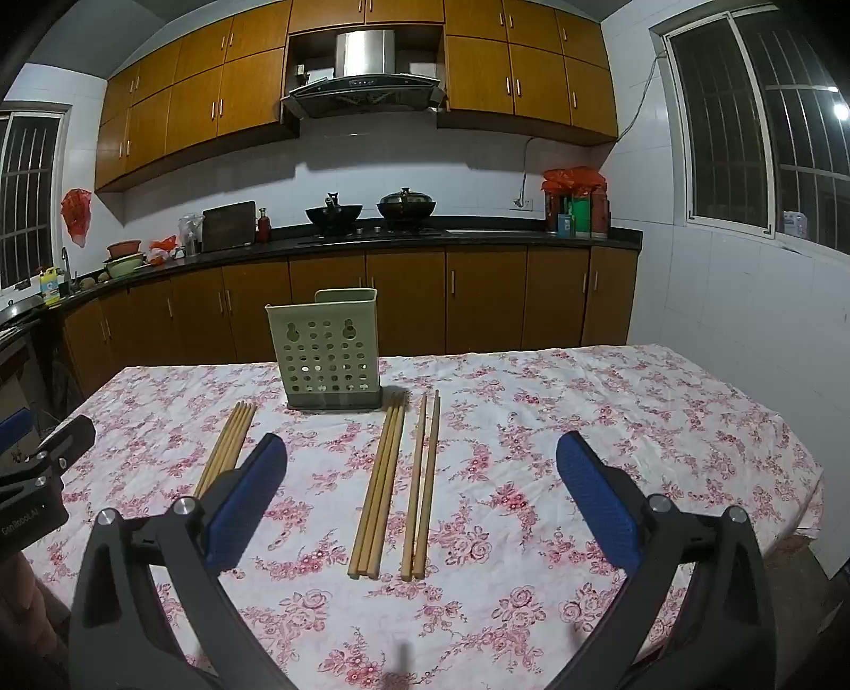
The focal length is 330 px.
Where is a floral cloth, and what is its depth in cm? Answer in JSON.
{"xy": [518, 585], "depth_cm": 18.3}
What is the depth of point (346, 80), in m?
1.22
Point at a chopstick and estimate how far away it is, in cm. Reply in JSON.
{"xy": [420, 427], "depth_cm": 36.9}
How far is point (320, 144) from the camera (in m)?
1.72
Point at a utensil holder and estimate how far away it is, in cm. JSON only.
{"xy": [325, 341], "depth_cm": 37.6}
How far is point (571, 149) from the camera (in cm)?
184.5
